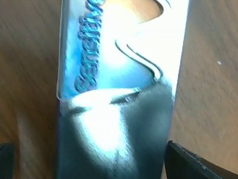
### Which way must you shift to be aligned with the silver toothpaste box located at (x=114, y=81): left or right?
right

